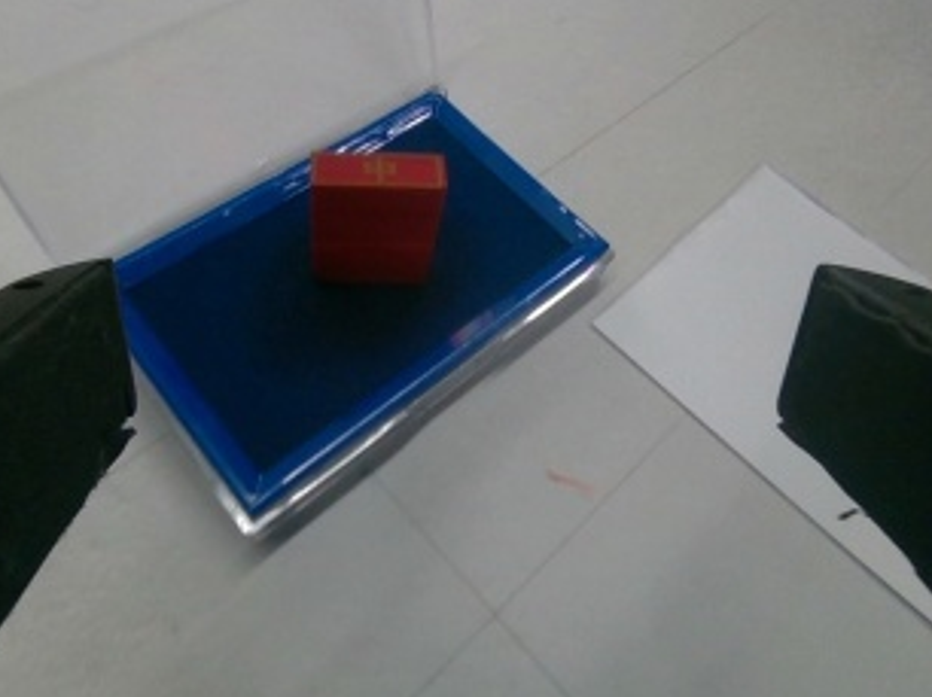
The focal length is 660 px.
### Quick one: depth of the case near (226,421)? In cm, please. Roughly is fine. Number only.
17

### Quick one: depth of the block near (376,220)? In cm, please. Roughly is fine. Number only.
17

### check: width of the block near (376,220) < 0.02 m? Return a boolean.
false

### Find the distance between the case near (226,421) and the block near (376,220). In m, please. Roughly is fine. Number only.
0.06

